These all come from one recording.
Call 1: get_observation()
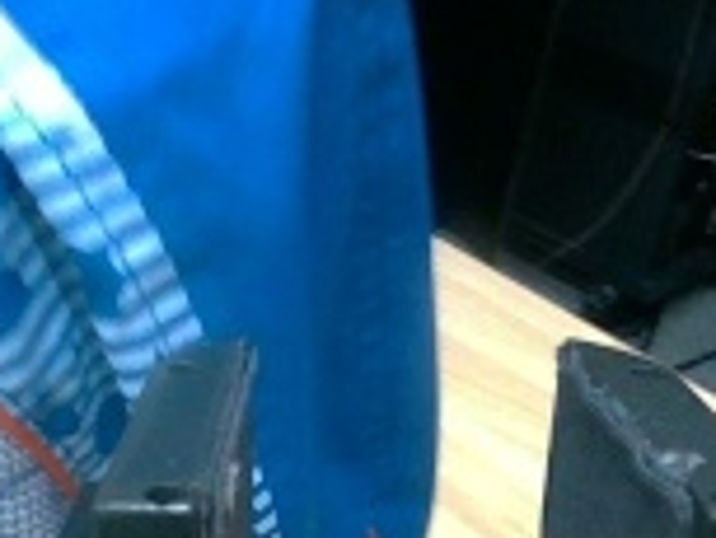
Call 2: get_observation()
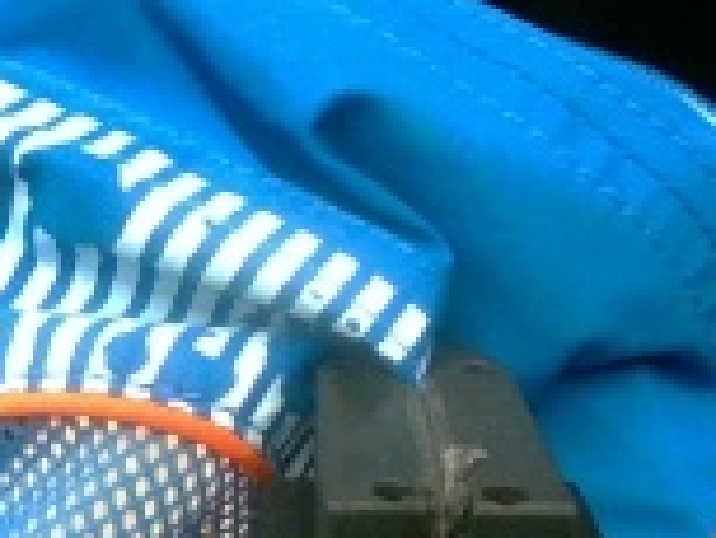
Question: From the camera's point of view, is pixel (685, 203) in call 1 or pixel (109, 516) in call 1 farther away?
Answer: pixel (685, 203) in call 1

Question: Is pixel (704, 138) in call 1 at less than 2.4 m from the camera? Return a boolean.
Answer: true

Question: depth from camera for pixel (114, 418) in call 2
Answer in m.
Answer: 0.09 m

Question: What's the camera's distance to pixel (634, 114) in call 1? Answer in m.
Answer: 1.58 m

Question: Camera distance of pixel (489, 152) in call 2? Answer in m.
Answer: 0.12 m

